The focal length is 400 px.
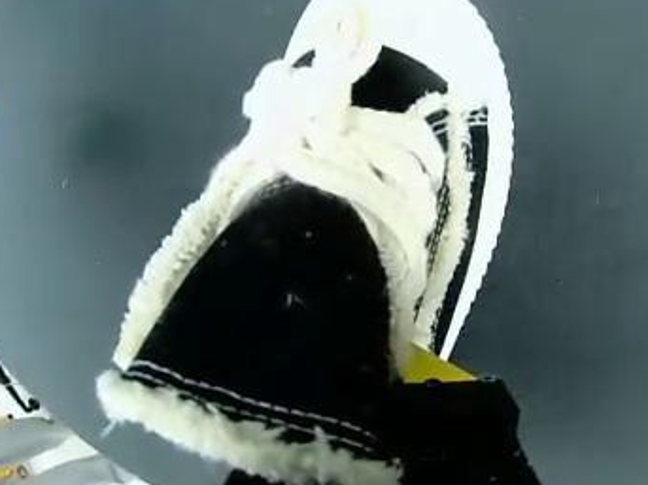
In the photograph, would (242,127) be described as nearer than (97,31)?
Yes

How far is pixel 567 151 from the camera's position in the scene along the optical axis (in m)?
0.159

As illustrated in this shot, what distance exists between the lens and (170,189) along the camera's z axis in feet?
0.736

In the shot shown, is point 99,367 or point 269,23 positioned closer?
point 269,23

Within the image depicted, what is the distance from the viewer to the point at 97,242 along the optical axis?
24.9 cm

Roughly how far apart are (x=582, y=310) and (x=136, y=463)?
1.107 ft

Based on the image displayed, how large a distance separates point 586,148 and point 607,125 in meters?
0.017

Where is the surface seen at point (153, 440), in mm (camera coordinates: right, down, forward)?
(-131, 152, 255)

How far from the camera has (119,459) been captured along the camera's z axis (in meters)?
0.275

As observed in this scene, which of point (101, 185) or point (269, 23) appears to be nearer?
point (269, 23)

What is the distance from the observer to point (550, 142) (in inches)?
6.35

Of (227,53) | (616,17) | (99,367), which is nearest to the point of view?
(616,17)

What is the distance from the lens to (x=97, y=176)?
0.244 meters

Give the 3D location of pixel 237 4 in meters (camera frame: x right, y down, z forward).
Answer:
(-0.056, -0.138, 0.202)

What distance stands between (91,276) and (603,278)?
0.319 metres

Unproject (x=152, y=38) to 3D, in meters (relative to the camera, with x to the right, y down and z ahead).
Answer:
(-0.120, -0.130, 0.223)

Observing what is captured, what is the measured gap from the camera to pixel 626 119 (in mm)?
147

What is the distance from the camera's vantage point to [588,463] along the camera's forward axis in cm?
16.7

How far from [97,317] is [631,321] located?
0.338m

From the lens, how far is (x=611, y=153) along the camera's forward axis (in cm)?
15.2

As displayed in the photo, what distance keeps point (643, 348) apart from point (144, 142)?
1.029 ft

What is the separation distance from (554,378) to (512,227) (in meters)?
0.084

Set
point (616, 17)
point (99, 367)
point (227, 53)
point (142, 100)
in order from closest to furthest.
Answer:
point (616, 17), point (227, 53), point (142, 100), point (99, 367)
